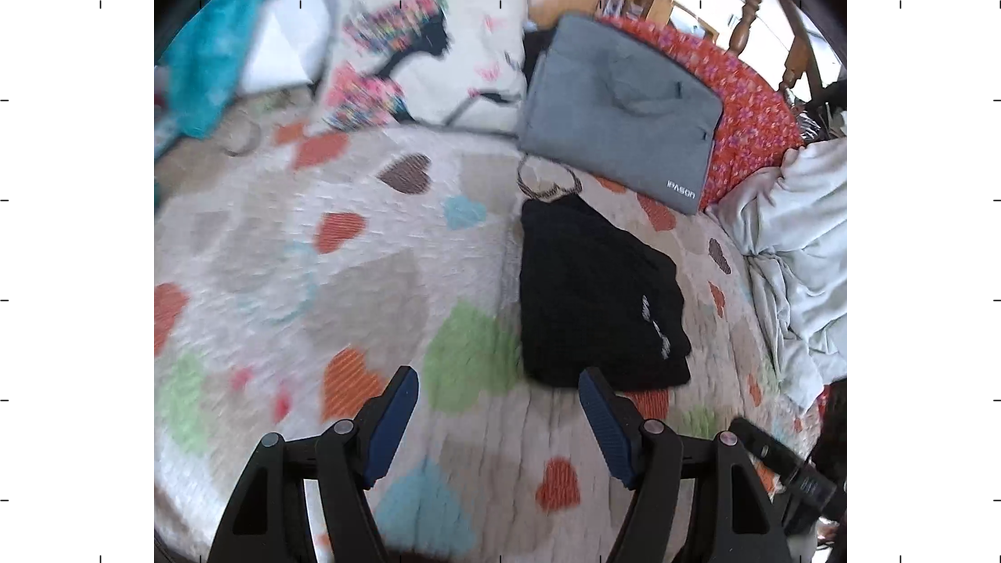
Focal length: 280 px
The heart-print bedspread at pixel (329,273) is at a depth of twenty-four centimetres.
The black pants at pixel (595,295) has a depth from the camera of twenty-one centimetres.
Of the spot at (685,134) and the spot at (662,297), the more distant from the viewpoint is the spot at (685,134).
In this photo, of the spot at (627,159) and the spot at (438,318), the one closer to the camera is the spot at (438,318).
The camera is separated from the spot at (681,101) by thirty-five centimetres.
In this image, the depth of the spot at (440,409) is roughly nineteen centimetres.
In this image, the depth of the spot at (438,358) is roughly twenty-two centimetres.
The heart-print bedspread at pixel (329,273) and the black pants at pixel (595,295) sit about twenty-five centimetres from each other.
